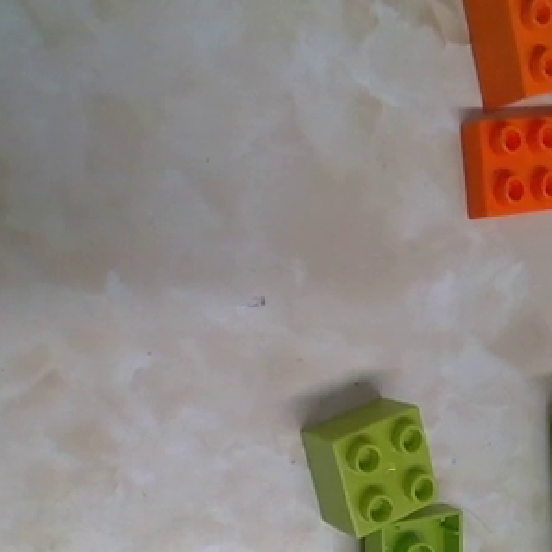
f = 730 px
Does the square green lego seen at column 369, row 452 have a width larger than 7 cm? Return a boolean.
false
hey, quick one: which side does the square green lego seen at column 369, row 452 need to scoot toward to be centred horizontally in the picture?
left
